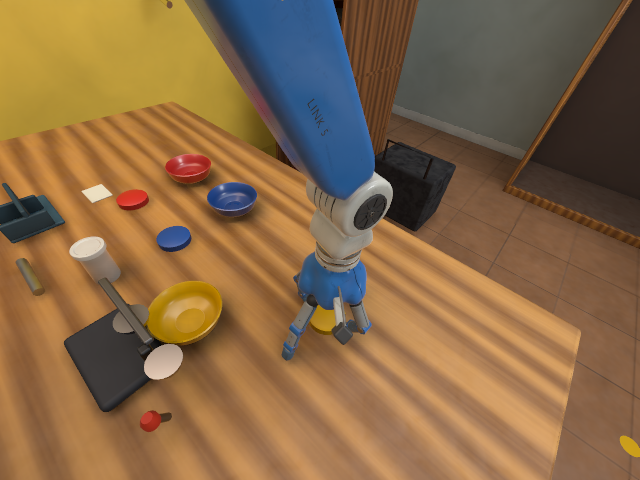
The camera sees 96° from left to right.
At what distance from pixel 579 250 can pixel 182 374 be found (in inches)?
88.53

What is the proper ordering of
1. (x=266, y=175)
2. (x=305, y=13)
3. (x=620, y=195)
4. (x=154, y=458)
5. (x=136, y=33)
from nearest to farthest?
(x=305, y=13), (x=154, y=458), (x=266, y=175), (x=136, y=33), (x=620, y=195)

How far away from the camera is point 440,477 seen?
0.354 meters

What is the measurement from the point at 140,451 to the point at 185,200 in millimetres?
503

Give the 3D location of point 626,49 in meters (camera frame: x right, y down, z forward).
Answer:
(1.941, -1.206, 1.822)

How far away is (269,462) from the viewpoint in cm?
35.2

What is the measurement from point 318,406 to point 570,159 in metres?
2.861

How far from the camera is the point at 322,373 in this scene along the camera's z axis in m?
0.431

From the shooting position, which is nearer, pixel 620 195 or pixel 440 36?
pixel 620 195

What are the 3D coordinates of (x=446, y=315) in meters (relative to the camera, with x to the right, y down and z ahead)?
(0.229, 0.136, 0.520)

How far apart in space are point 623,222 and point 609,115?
2.501 ft

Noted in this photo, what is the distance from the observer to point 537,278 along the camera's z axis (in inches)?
62.04

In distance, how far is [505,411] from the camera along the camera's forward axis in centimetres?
41.3

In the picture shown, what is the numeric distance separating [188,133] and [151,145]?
0.404ft

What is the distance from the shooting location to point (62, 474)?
0.330m

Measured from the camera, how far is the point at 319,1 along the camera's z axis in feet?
0.479

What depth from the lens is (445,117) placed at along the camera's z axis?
281.5cm

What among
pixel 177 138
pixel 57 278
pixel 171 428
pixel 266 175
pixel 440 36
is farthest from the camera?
pixel 440 36

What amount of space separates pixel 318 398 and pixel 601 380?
145.9cm

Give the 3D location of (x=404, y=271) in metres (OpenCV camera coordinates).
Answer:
(0.172, 0.064, 0.587)

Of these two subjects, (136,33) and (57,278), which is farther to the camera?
(136,33)

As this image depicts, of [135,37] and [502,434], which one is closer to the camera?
[502,434]

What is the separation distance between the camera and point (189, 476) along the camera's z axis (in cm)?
33.7
